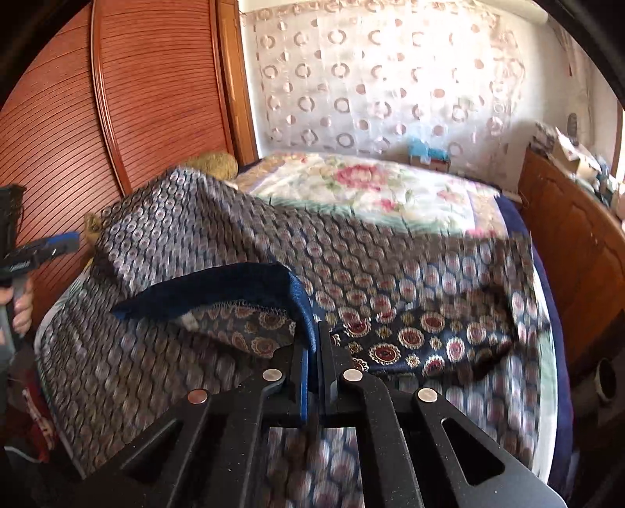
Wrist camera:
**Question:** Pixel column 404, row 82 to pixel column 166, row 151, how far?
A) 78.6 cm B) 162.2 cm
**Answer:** B

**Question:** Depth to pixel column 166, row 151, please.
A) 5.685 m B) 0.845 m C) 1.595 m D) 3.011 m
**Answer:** B

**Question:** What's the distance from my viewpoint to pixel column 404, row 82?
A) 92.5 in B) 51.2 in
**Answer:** B

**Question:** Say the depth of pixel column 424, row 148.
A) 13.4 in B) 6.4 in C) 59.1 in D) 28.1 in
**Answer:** C

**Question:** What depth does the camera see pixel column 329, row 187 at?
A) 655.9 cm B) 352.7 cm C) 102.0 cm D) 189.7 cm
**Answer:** C

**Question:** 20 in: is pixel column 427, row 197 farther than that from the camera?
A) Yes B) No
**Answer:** A

